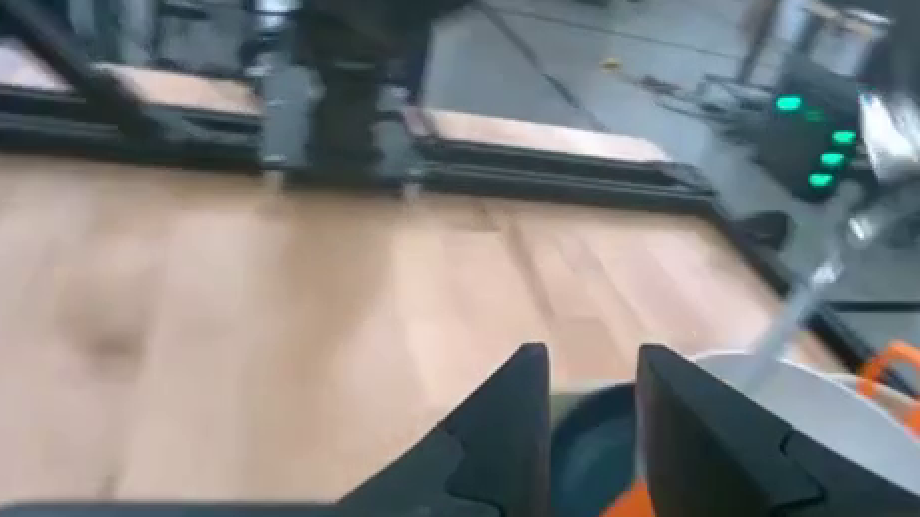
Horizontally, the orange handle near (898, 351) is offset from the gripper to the right.
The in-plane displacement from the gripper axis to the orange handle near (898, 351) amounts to 8.2 in right and 4.9 in down.
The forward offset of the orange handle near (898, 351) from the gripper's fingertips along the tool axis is 9.8 in.
